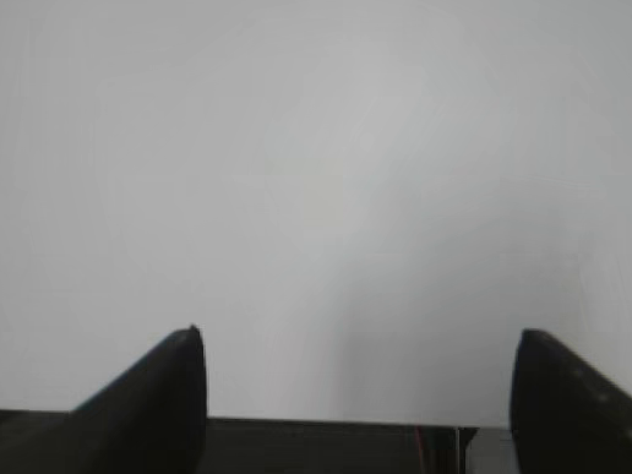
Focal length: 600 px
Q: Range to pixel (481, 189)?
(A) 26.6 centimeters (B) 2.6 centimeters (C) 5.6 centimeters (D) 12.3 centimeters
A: (A)
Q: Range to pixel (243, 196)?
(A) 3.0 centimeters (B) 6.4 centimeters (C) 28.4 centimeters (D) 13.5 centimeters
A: (C)
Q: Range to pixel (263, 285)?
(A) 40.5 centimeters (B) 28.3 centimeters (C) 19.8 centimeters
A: (B)
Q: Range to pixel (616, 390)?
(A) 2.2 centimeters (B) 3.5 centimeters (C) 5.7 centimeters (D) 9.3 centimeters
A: (D)
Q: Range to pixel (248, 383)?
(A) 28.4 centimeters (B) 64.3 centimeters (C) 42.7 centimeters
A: (A)
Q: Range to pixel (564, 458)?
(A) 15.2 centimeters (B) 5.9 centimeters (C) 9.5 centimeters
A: (C)
